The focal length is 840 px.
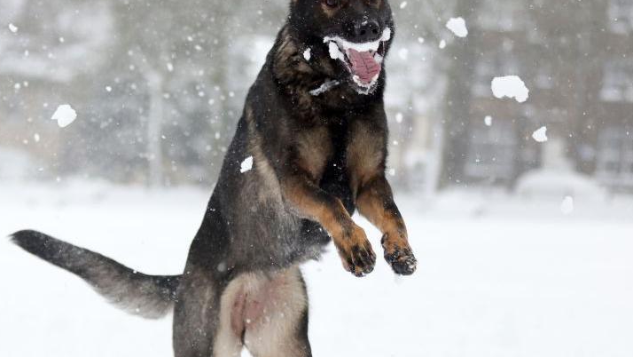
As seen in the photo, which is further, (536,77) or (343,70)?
(536,77)

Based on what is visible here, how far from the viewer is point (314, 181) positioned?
136 inches

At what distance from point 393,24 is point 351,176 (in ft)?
2.55

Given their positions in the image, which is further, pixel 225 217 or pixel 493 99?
pixel 493 99

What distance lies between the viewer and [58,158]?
83.7 feet

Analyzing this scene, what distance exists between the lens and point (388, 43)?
371 cm

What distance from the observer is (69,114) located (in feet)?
15.2

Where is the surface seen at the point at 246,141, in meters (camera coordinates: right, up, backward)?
(-0.32, 0.17, -3.84)

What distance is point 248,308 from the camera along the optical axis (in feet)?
12.7

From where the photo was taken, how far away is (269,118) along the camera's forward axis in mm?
3638

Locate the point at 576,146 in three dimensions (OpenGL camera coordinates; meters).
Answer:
(8.13, 0.99, -26.30)

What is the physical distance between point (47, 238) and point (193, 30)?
15.8 meters

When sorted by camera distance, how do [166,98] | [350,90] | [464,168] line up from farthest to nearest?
[464,168] > [166,98] > [350,90]

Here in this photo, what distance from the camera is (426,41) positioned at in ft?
65.2

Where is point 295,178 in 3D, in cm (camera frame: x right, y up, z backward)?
(-8, 0, -339)

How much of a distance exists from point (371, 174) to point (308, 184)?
291 millimetres

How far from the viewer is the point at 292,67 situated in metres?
3.67

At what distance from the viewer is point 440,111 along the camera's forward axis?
69.8 feet

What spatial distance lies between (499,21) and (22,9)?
40.0 ft

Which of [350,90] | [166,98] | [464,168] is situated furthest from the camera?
[464,168]

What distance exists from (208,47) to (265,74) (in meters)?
15.9

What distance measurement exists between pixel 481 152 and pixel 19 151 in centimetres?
1666

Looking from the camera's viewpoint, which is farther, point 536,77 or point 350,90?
point 536,77
